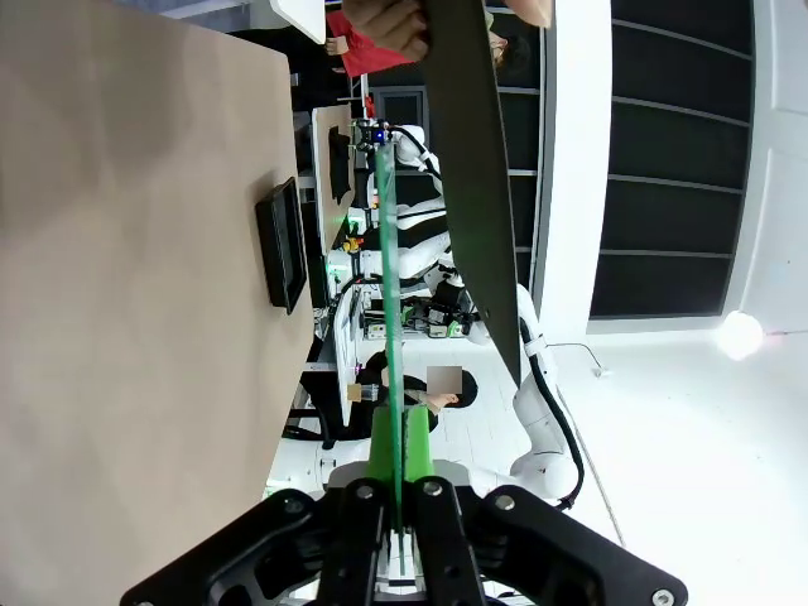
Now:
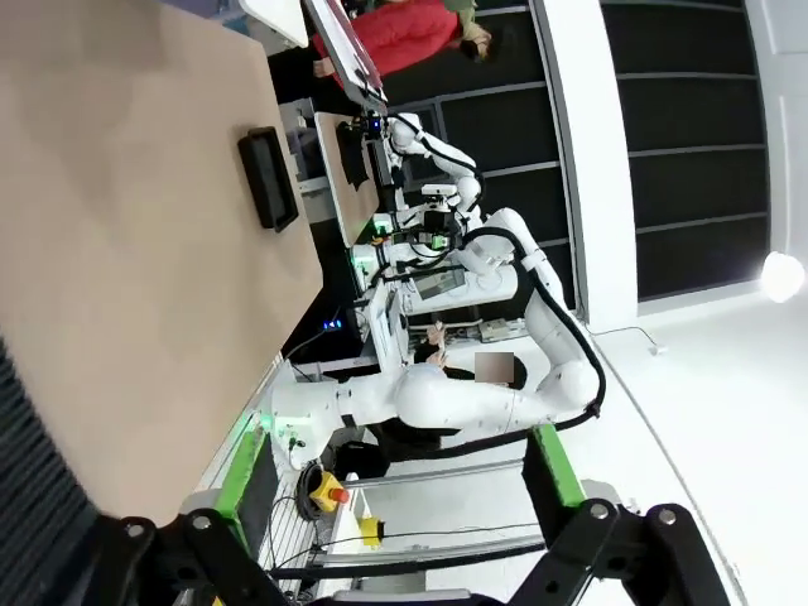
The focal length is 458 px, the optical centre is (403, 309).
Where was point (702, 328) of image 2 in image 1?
[647, 357]
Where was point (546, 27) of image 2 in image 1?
[552, 36]
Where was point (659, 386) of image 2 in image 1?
[598, 410]
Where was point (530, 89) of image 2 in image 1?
[523, 94]
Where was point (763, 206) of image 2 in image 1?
[728, 249]
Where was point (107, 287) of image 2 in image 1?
[137, 495]
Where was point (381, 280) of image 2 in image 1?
[351, 287]
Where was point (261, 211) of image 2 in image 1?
[272, 285]
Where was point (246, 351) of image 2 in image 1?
[254, 463]
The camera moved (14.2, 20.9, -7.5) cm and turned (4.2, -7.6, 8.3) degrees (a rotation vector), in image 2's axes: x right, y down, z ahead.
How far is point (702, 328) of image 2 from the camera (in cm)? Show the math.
In image 1: (647, 357)
Lens distortion: too large to triangulate
Estimated depth ≈ 434.5 cm
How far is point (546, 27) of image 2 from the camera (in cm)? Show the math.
In image 1: (552, 36)
Lens distortion: too large to triangulate
Estimated depth ≈ 379.6 cm
